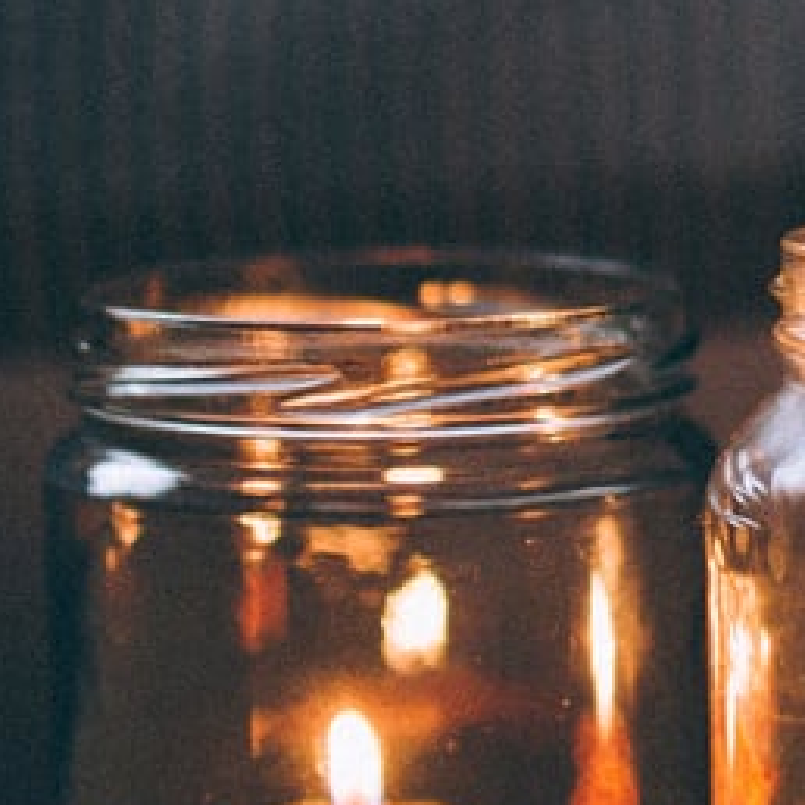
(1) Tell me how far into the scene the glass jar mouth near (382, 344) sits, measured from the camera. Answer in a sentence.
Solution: The depth of the glass jar mouth near (382, 344) is 58.0 cm.
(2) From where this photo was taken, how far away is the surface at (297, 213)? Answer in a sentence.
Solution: The range from the camera to the surface at (297, 213) is 68.6 cm.
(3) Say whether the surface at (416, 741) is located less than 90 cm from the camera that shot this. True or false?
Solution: true
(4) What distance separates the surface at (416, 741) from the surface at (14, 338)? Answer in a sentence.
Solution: The distance separating the surface at (416, 741) and the surface at (14, 338) is roughly 11.4 cm.
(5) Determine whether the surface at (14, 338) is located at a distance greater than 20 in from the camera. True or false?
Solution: true
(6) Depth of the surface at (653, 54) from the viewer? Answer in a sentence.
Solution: Relative to the camera, the surface at (653, 54) sits at a depth of 68.0 cm.
